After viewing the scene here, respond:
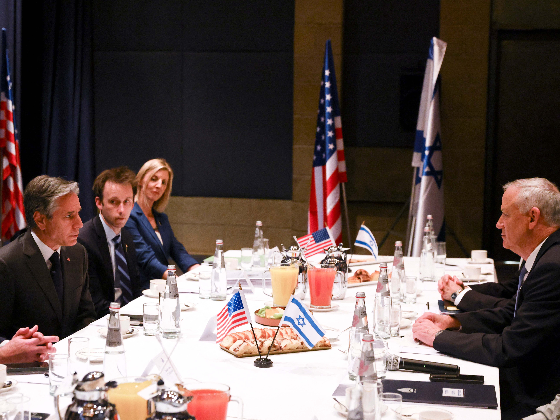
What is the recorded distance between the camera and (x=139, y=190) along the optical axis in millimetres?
4037

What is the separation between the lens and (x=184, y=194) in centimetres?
613

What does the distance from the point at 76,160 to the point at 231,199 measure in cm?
151

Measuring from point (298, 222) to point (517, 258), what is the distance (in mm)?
2016

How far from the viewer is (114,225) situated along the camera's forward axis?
130 inches

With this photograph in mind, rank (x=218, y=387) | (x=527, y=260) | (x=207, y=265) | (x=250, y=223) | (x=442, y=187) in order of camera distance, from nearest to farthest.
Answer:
(x=218, y=387)
(x=527, y=260)
(x=207, y=265)
(x=442, y=187)
(x=250, y=223)

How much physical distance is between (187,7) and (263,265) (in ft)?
10.8

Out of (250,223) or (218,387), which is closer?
(218,387)

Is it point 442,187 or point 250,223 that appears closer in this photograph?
point 442,187

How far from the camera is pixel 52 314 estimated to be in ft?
7.99

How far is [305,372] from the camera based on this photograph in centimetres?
186

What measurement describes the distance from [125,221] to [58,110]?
9.34 ft

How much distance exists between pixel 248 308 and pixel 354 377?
0.45 m

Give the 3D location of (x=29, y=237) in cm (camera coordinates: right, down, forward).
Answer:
(-98, 11, 242)

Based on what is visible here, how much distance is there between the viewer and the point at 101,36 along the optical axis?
605 cm

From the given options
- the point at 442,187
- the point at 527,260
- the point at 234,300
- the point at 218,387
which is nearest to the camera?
the point at 218,387

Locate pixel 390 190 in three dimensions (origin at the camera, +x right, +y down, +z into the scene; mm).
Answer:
(1013, -180, 5770)

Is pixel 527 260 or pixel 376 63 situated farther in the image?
pixel 376 63

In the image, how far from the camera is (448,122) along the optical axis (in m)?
5.59

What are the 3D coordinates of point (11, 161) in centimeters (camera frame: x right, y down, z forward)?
(-199, -36, 460)

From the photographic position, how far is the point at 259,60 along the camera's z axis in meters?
5.85

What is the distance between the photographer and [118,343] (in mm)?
1581

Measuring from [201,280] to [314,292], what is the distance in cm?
55
